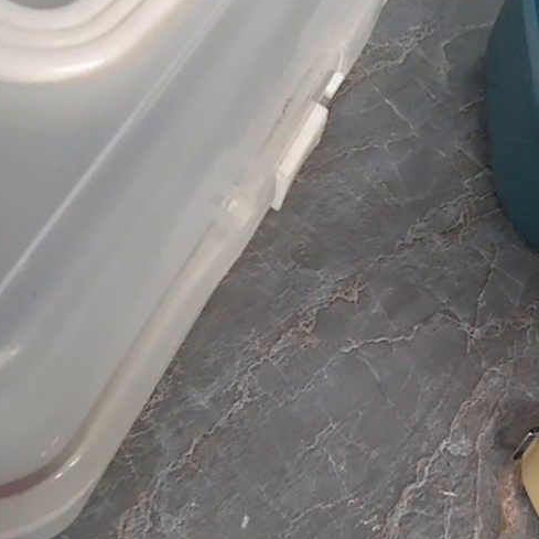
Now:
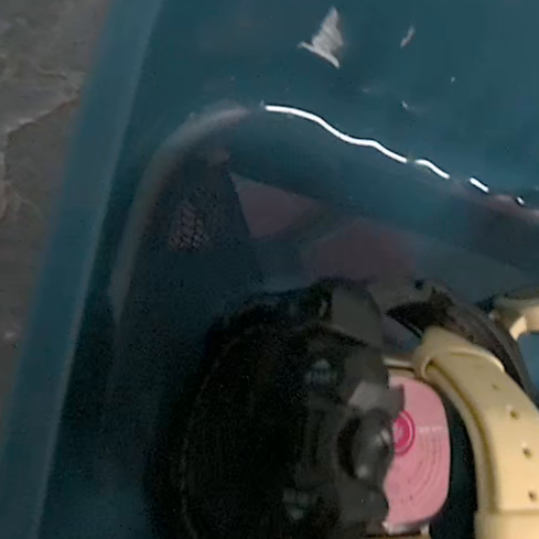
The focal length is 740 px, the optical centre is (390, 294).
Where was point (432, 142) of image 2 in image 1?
out of view
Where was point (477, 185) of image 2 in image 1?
out of view
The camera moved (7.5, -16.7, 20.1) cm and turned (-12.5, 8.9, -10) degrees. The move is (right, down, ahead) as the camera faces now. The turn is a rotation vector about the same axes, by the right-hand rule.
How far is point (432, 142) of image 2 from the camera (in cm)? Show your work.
In image 1: out of view, so can't triangulate
Depth by eye: about 18.1 cm
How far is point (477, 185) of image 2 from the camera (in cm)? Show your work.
In image 1: out of view, so can't triangulate
Depth by eye: about 19.5 cm
